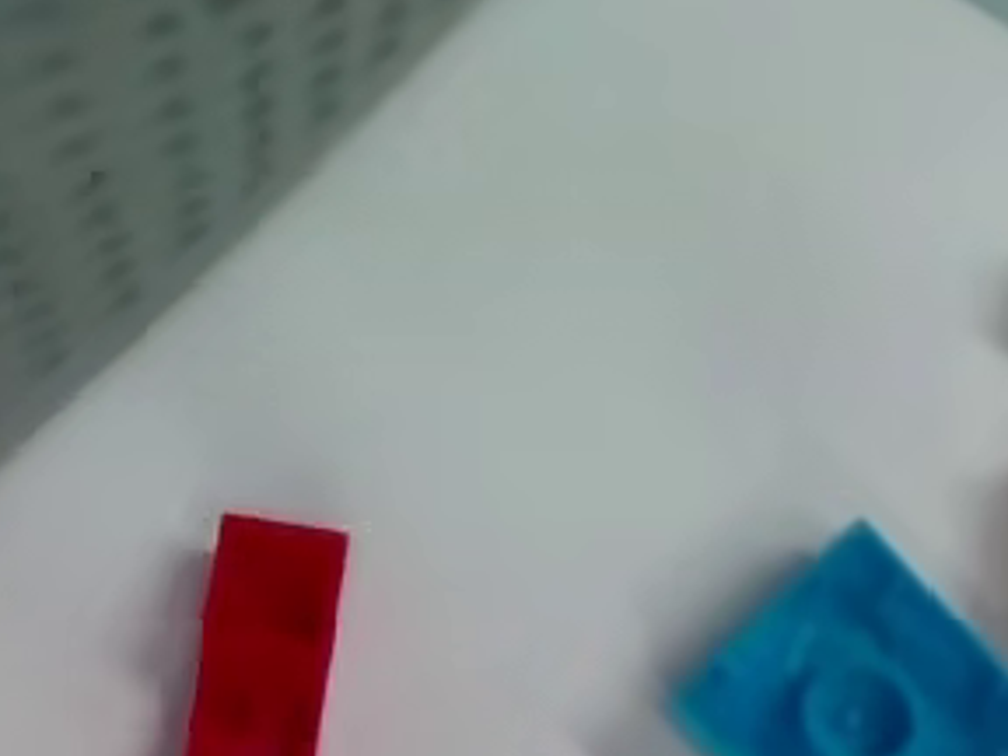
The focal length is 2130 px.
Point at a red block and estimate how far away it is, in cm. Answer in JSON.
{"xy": [278, 572], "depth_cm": 25.3}
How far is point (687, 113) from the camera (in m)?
0.279
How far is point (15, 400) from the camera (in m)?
0.235
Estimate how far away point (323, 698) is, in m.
0.250
